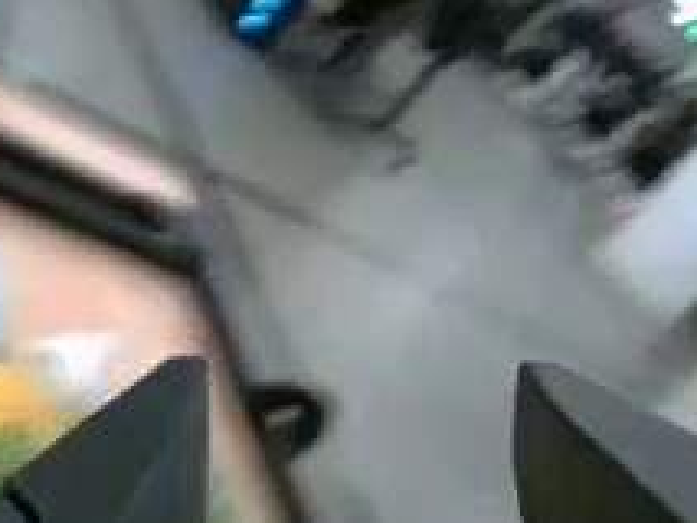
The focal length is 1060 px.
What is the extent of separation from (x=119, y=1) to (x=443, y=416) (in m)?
2.329

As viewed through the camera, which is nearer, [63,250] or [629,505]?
[629,505]

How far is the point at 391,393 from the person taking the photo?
3354mm

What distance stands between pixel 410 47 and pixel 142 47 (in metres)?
1.959

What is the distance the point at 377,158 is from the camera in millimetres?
5382

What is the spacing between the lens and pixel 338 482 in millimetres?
2722

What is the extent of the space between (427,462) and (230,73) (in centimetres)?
234.6

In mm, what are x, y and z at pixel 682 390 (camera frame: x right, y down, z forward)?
(1742, 675, 5788)

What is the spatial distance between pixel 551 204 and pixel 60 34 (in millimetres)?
4053

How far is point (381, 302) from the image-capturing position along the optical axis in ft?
12.791

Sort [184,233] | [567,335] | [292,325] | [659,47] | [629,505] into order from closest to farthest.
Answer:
[629,505] < [184,233] < [292,325] < [567,335] < [659,47]

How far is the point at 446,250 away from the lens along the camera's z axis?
4.997 m

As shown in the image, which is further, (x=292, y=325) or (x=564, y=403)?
(x=292, y=325)

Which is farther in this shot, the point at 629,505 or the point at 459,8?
the point at 459,8

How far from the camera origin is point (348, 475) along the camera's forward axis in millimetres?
2763

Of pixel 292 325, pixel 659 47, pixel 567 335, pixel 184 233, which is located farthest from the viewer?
pixel 659 47

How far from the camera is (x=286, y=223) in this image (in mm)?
3869

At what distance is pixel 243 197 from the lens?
378.6 centimetres

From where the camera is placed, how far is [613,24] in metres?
6.225

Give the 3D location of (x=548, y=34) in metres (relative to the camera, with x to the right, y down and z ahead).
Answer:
(1.157, -1.334, 6.304)

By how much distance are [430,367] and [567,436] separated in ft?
12.055

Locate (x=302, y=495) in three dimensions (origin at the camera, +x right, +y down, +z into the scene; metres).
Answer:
(-0.031, 0.154, 0.709)

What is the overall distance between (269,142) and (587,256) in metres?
2.943
